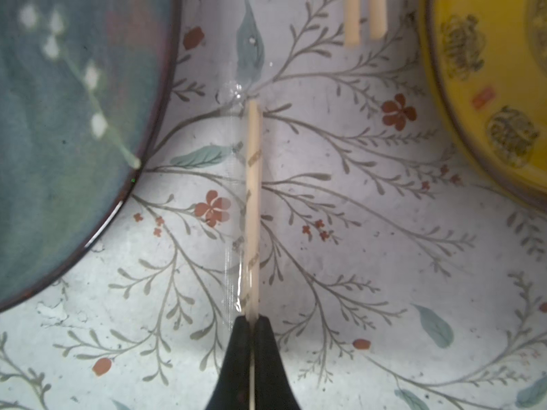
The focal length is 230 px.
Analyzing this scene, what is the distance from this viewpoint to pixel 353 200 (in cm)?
10.6

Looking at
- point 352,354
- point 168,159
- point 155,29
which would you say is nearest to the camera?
point 155,29

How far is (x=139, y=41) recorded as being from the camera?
7.1cm

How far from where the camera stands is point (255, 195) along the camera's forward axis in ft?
0.330

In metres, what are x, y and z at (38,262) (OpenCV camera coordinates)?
(-0.084, 0.019, 0.074)

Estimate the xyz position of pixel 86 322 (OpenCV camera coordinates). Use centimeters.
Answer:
(-9.0, 5.2, 10.2)

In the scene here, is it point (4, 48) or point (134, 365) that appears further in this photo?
point (134, 365)

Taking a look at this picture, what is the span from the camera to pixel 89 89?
0.256 ft

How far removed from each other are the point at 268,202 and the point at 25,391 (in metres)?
0.150

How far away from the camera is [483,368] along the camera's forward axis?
123mm

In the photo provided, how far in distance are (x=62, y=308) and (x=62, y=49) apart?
10.6 centimetres

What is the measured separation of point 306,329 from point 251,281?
0.115 feet

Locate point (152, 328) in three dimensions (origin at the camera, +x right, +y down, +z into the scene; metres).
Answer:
(-0.058, 0.055, 0.106)

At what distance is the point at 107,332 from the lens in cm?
10.4

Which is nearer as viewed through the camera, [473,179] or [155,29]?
[155,29]

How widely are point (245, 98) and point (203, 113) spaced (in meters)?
0.019

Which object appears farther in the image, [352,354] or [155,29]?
[352,354]

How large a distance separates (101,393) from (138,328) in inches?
1.52

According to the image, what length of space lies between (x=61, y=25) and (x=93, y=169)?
5.3cm

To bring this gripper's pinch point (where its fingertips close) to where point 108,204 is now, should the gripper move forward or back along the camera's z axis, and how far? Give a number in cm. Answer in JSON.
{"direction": "back", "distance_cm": 2.5}

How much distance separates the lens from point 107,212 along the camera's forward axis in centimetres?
7.1

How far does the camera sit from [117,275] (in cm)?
10.1

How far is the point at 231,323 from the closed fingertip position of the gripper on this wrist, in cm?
1.8

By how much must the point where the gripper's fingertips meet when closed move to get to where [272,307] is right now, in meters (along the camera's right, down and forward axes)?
(0.008, -0.004, 0.014)

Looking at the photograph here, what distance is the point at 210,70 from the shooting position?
0.304ft

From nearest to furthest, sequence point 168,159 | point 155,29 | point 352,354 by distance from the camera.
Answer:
point 155,29 → point 168,159 → point 352,354

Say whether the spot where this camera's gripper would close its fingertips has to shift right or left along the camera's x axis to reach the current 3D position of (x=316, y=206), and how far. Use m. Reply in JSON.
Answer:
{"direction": "right", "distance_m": 0.027}
